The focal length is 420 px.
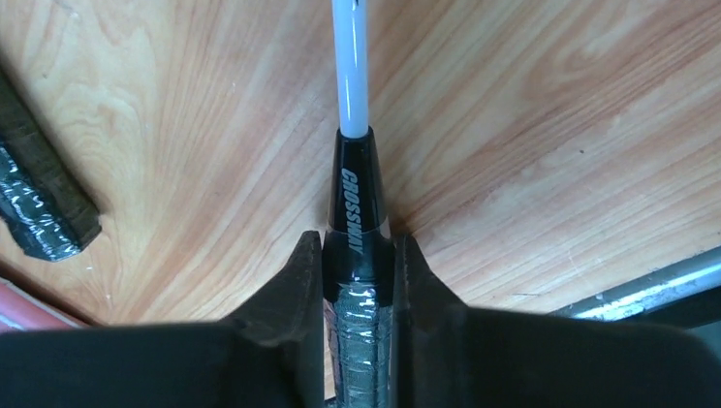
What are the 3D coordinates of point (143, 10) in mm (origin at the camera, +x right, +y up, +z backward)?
(-59, 53, -110)

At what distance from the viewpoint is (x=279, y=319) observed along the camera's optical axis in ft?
0.245

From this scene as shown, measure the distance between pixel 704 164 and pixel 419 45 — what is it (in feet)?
0.256

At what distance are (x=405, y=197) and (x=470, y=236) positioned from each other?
0.027m

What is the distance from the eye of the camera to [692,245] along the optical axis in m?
0.122

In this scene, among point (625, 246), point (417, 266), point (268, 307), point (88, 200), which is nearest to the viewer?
point (268, 307)

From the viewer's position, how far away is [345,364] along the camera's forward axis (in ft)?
0.456

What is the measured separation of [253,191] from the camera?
0.150 metres

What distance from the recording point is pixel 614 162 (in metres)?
0.109

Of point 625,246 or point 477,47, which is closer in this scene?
point 477,47

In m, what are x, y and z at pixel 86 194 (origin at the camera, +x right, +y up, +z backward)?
(-0.117, 0.004, -0.175)

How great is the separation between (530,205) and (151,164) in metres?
0.133

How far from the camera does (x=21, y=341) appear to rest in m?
0.033

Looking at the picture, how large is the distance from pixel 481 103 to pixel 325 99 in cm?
4.3

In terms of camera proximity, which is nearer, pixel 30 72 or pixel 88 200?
pixel 30 72

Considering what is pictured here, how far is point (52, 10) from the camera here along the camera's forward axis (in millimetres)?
117

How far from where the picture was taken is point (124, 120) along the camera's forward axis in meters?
0.141

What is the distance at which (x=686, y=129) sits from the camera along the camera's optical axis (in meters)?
0.098

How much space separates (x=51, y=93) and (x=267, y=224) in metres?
0.086

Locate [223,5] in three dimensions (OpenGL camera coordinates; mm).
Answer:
(-35, 51, -104)

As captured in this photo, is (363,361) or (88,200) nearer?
(363,361)

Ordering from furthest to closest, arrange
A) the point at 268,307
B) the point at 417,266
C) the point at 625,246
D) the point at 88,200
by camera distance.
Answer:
1. the point at 88,200
2. the point at 625,246
3. the point at 417,266
4. the point at 268,307

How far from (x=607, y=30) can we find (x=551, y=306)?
103 mm
